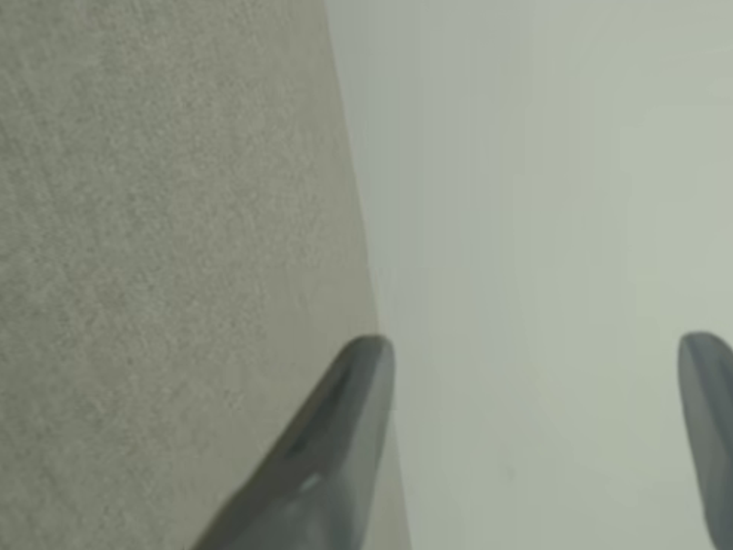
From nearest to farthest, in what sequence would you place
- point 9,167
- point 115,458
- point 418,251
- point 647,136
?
point 9,167, point 115,458, point 647,136, point 418,251

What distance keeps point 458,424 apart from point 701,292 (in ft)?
0.968

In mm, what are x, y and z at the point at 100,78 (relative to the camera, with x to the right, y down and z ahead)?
(-66, -50, 210)

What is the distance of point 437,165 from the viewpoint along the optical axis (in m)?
0.630

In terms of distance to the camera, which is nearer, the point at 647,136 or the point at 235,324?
the point at 235,324

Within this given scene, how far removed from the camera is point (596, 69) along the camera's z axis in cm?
55.0

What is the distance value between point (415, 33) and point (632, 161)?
0.200 m

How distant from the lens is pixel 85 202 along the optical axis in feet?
0.676

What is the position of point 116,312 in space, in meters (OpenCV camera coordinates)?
(-0.065, 0.010, 0.217)

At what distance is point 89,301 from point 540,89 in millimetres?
444

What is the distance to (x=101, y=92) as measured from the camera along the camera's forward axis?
0.211m

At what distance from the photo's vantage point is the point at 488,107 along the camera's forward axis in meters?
0.591

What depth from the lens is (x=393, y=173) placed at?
644mm

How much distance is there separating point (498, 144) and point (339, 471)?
1.798 ft

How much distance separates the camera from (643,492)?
0.767 m

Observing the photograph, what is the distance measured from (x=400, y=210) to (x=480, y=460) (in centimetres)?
30.9

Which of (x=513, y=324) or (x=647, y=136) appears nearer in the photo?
(x=647, y=136)

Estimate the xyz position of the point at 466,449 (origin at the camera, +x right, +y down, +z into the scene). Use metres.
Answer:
(0.106, 0.191, 0.792)

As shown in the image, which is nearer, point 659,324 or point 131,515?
point 131,515

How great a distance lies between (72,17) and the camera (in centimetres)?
20.1

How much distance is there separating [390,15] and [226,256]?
0.366 m

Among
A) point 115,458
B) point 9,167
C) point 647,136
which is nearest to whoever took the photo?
point 9,167

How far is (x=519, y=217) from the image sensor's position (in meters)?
0.632
